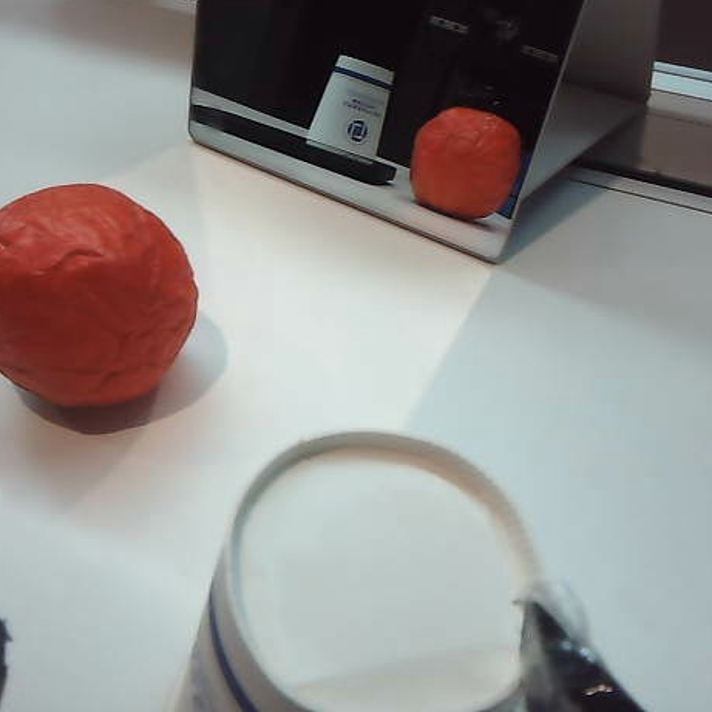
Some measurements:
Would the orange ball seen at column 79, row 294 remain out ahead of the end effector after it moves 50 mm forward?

yes

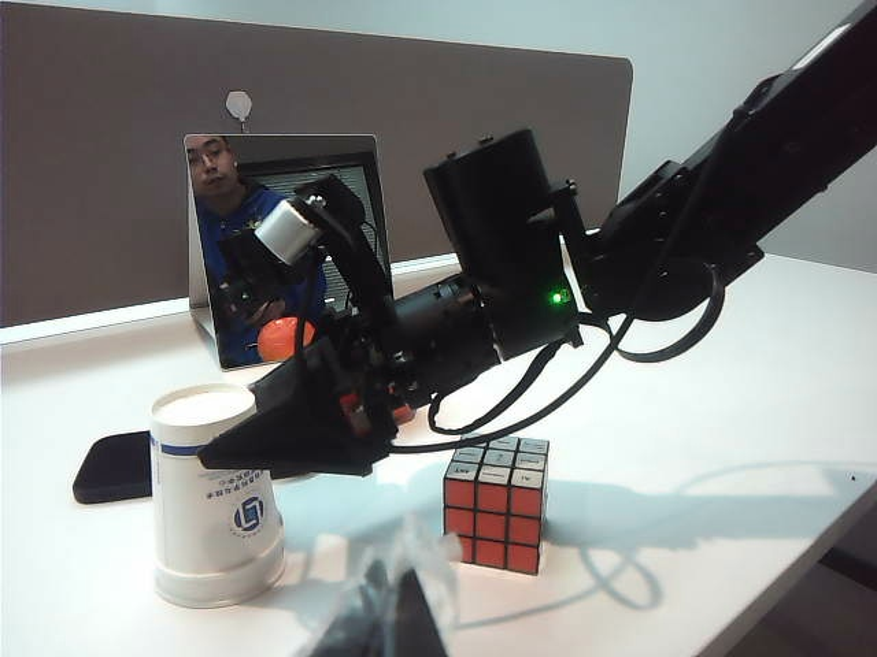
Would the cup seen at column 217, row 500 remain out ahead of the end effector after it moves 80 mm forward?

yes

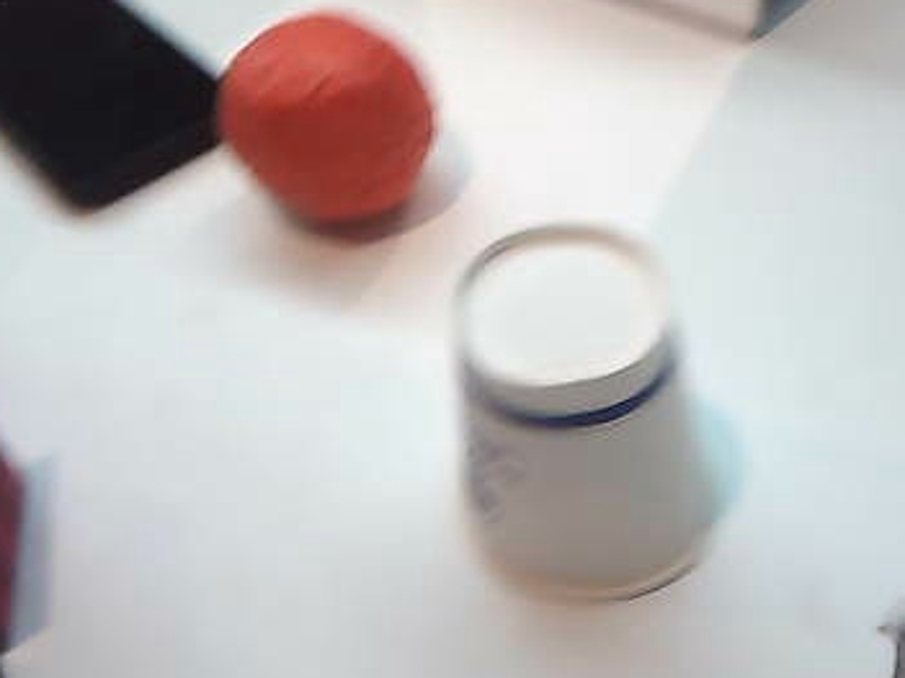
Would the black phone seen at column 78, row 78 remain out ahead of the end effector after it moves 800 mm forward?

no

